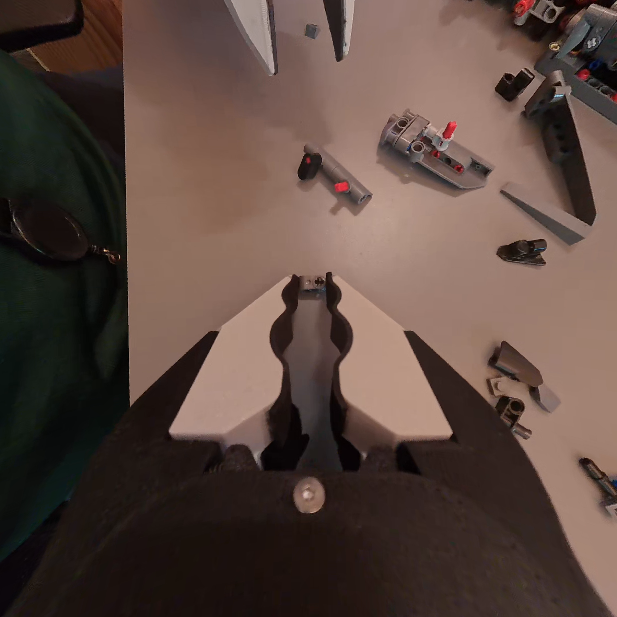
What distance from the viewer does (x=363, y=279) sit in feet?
0.507

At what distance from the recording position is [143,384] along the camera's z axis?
150 mm

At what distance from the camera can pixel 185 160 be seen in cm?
17.7

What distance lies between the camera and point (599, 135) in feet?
0.533

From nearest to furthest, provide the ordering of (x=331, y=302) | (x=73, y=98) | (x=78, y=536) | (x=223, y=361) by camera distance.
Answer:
(x=78, y=536)
(x=223, y=361)
(x=331, y=302)
(x=73, y=98)

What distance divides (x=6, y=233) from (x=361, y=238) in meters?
0.166

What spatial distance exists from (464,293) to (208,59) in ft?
0.763

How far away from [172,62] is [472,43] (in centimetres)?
20.8

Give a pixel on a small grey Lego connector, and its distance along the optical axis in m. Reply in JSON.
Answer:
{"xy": [312, 282], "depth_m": 0.149}

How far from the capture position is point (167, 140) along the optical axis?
181 millimetres

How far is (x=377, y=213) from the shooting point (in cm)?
16.2

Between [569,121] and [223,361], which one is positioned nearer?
[223,361]

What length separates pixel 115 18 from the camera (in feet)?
1.485

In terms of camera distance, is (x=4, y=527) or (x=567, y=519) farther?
(x=4, y=527)

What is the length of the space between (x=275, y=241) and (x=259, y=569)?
0.144 m

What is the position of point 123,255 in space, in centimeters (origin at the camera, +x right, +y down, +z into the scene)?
(-11.8, -3.4, 17.7)

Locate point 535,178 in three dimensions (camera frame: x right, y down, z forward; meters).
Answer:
(0.135, -0.077, 0.160)

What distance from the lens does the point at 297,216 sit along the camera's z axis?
165mm
